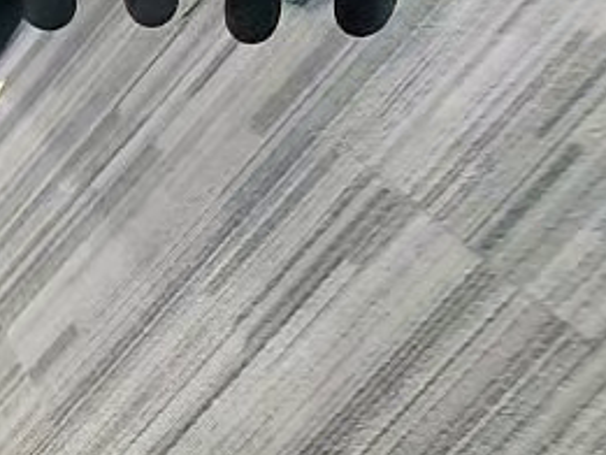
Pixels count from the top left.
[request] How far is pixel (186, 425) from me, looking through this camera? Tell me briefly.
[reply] Close to 29.5 in.
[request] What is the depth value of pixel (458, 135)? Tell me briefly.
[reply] Estimated at 28.9 in.
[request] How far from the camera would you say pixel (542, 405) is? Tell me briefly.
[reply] It's roughly 24.5 in from the lens.
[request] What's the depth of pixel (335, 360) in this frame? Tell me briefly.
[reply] I'd say 27.8 in.
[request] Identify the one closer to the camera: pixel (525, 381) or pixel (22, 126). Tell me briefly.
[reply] Pixel (525, 381), it seems.
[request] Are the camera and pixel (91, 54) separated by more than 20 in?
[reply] Yep
